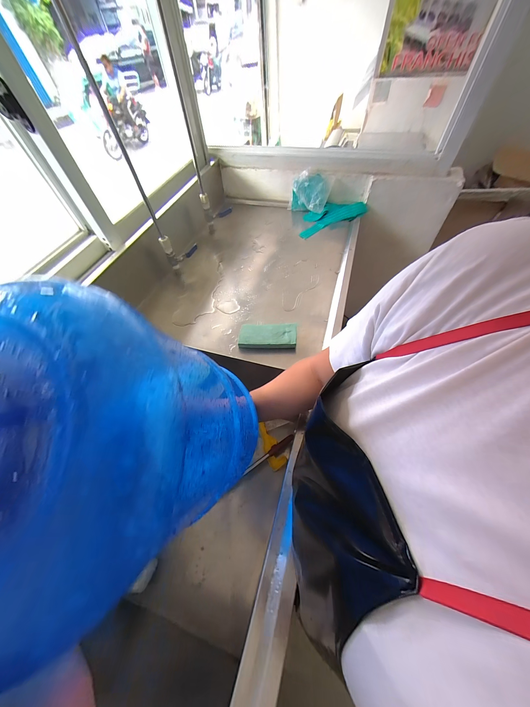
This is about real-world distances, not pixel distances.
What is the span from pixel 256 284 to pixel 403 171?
637 millimetres

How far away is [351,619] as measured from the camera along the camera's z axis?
156mm

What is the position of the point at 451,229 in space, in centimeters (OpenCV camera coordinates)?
(76.8, -51.1, 96.4)

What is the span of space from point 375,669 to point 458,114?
1.151 metres

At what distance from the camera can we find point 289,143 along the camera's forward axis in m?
2.212

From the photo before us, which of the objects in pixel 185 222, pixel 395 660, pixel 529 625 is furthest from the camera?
pixel 185 222

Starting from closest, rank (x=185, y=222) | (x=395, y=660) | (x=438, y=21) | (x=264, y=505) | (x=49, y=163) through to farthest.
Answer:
(x=395, y=660) < (x=49, y=163) < (x=264, y=505) < (x=185, y=222) < (x=438, y=21)

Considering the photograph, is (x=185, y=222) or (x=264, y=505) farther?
(x=185, y=222)

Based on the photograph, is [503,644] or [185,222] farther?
[185,222]

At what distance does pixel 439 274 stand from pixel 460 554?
187 millimetres

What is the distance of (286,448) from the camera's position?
31.33 inches

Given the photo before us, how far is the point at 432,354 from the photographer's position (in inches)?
6.98

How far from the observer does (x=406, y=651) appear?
0.129 metres

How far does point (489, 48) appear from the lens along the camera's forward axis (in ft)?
1.931

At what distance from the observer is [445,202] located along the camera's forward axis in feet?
2.652

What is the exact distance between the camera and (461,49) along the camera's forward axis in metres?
1.013

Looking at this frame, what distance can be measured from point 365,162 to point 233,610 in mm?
1390

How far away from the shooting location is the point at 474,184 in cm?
192.0

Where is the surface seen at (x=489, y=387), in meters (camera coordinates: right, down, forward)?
(0.136, 0.021, 0.142)

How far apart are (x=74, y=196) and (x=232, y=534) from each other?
3.209 ft

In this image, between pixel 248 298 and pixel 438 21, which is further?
pixel 438 21

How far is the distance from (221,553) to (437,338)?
0.803 m

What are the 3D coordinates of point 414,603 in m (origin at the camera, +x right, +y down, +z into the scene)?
(0.087, 0.145, 0.137)
